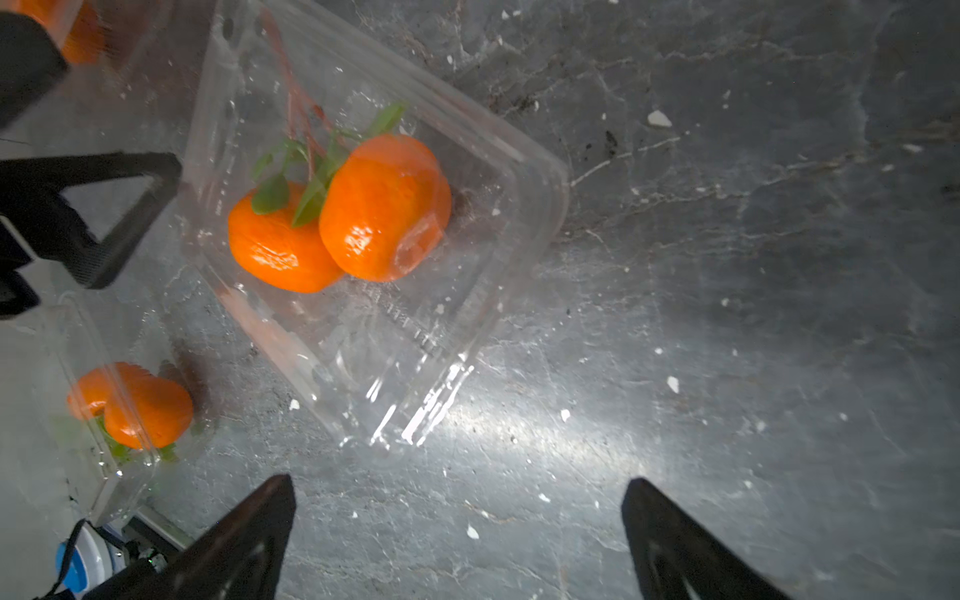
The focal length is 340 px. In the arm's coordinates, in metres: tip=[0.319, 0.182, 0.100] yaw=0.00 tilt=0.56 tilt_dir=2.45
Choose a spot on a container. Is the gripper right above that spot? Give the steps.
Container: at (371, 348)
Going straight down, the gripper lands at: (538, 386)
Gap right in the image ≈ -0.109 m
Gap up in the image ≈ 0.006 m
Image right, in the arm's axes = (cos(yaw), sin(yaw)) = (cos(0.00), sin(0.00)) = (1.000, 0.000)
Image up, in the arm's axes = (-sin(yaw), cos(yaw)) = (0.000, 1.000)
Move = gap right * image right + gap up * image up = -0.109 * (1.000, 0.000) + 0.006 * (0.000, 1.000) = (-0.109, 0.006) m
Target = tip + move = (0.319, 0.182) + (-0.109, 0.006) = (0.210, 0.188) m
Distance to move = sqrt((-0.109)^2 + 0.006^2) = 0.109 m
Lined up (within 0.02 m)? 0.109 >= 0.02, so no
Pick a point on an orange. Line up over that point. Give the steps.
Orange: at (385, 217)
Going straight down, the gripper lands at: (538, 386)
Gap right in the image ≈ -0.053 m
Gap up in the image ≈ 0.077 m
Image right, in the arm's axes = (cos(yaw), sin(yaw)) = (cos(0.00), sin(0.00)) = (1.000, 0.000)
Image up, in the arm's axes = (-sin(yaw), cos(yaw)) = (0.000, 1.000)
Move = gap right * image right + gap up * image up = -0.053 * (1.000, 0.000) + 0.077 * (0.000, 1.000) = (-0.053, 0.077) m
Target = tip + move = (0.319, 0.182) + (-0.053, 0.077) = (0.266, 0.259) m
Distance to move = sqrt((-0.053)^2 + 0.077^2) = 0.093 m
Lined up already (within 0.02 m)? 0.093 >= 0.02, so no
